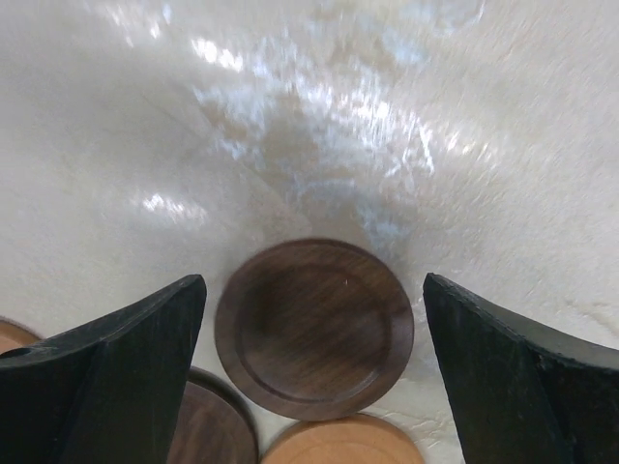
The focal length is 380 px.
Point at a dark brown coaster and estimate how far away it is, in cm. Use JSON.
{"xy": [314, 326], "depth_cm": 17.1}
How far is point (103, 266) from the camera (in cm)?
16.8
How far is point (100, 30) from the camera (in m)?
0.14
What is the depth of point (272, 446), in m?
0.19
